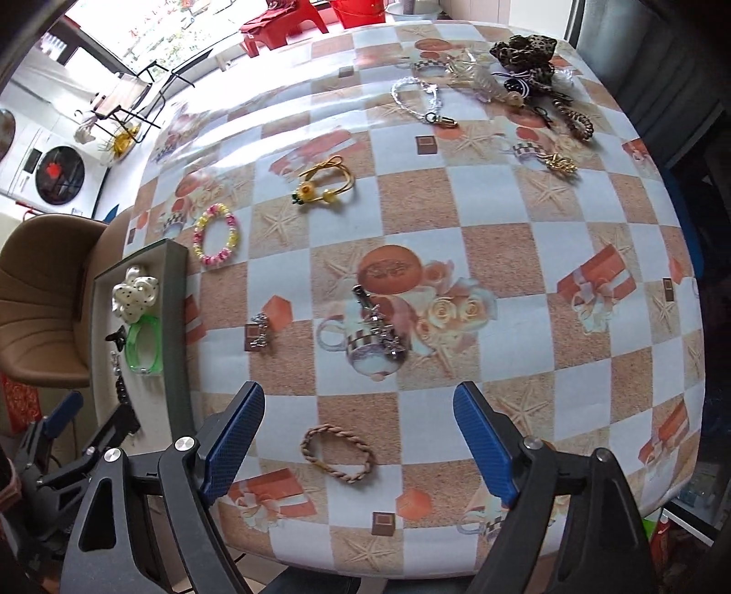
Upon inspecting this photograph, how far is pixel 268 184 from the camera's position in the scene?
0.876ft

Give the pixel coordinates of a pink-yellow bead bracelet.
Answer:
(216, 240)

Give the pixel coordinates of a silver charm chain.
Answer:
[379, 327]

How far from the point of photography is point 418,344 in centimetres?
21.2

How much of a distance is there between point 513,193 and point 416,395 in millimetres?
197

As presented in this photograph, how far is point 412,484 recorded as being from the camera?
0.643 feet

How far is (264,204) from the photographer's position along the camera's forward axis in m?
0.26

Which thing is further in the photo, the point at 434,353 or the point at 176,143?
the point at 176,143

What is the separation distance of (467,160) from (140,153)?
220.1 centimetres

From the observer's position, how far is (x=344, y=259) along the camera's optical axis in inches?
9.27

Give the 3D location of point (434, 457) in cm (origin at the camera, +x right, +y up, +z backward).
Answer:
(6.1, -11.6, -19.6)

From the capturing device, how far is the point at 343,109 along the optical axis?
262mm

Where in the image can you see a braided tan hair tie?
[338,452]

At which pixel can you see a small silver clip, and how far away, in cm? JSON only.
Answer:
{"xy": [262, 333], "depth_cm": 24.1}

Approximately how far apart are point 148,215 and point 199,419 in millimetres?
304

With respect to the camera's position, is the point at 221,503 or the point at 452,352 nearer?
the point at 452,352

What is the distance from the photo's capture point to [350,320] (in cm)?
22.7

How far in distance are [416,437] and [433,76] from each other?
15.38 inches

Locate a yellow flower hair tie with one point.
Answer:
(324, 184)

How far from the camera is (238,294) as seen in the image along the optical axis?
0.26 meters

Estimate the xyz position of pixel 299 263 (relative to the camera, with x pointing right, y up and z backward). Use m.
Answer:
(-0.053, 0.043, -0.244)
